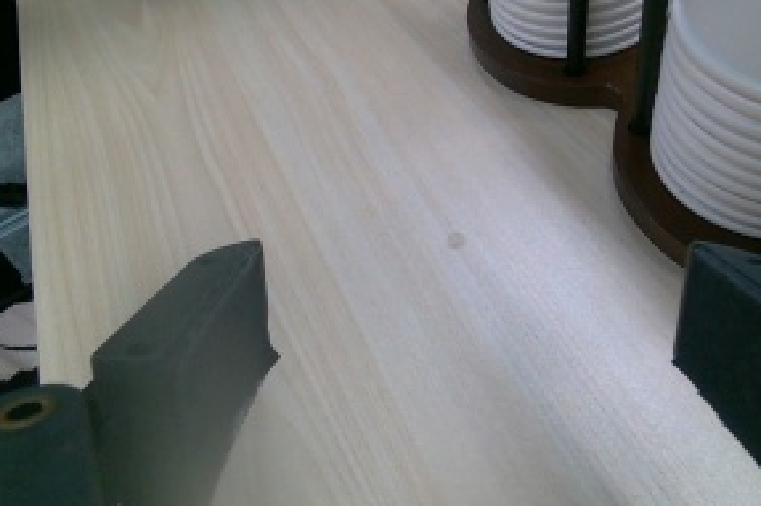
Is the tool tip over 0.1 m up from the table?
no
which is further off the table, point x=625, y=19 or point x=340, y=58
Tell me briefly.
It's point x=625, y=19.
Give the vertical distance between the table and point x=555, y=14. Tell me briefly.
It's 0.032 m up.
